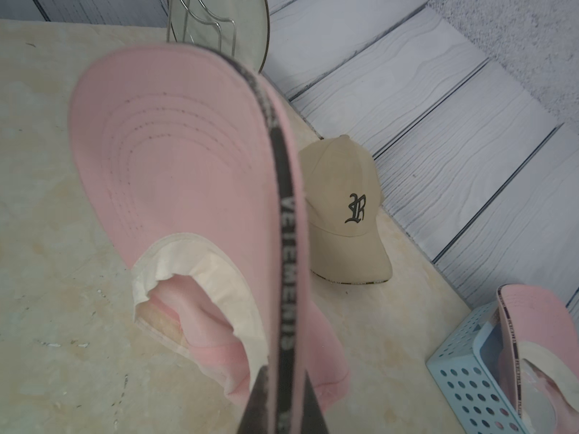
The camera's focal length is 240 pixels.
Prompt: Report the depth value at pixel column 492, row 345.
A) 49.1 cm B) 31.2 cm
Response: B)

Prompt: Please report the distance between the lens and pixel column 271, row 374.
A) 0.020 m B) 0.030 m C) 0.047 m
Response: C)

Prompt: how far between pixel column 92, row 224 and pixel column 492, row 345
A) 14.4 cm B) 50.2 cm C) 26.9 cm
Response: B)

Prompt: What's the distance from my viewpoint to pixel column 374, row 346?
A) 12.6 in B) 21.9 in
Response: A)

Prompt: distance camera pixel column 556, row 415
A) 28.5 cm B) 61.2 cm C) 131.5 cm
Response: A)

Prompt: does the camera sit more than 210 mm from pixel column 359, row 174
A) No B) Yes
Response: B)

